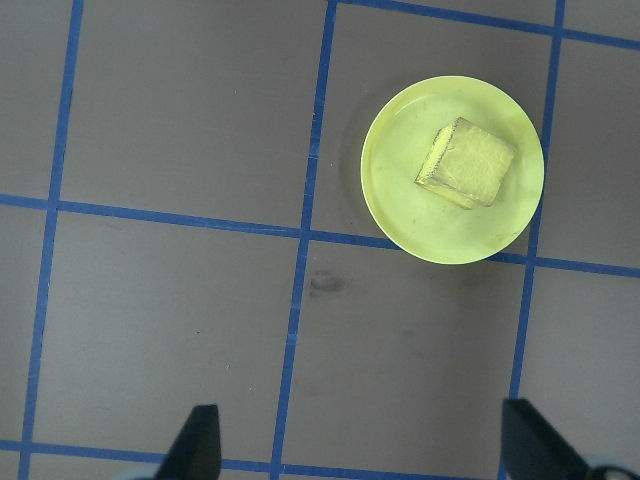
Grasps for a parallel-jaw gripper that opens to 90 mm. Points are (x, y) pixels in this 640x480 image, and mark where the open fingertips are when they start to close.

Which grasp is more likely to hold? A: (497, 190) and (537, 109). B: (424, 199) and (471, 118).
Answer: B

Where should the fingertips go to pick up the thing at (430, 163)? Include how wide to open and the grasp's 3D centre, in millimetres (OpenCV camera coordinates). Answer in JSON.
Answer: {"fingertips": [[446, 210], [475, 121]], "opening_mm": 88, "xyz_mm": [130, -69, 436]}

